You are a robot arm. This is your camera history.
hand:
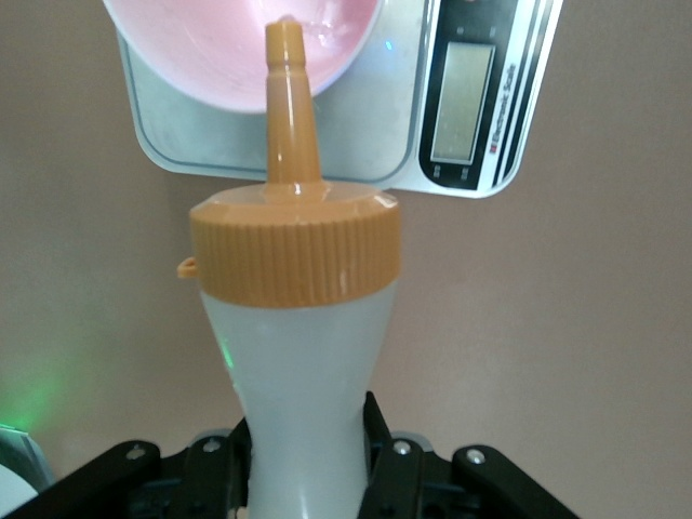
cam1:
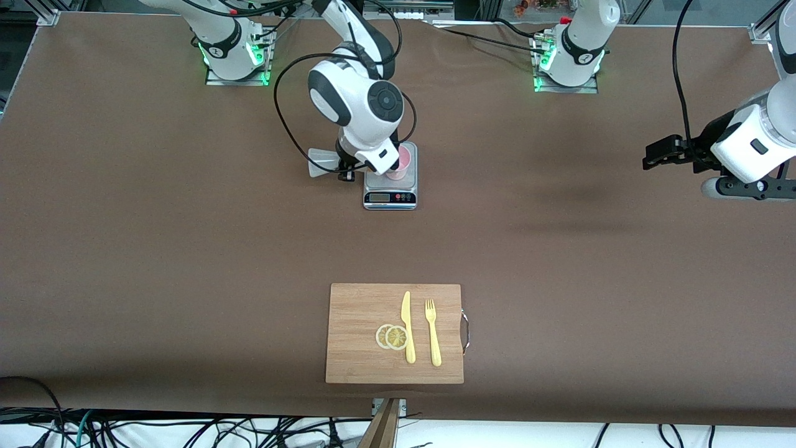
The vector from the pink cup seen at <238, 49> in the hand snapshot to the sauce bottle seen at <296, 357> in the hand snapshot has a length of 13.7 centimetres.
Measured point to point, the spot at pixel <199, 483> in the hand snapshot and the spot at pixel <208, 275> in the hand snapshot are 4.8 centimetres apart.
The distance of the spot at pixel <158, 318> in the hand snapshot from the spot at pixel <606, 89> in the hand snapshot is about 33.3 centimetres.
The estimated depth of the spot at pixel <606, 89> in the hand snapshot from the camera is 20.8 centimetres.
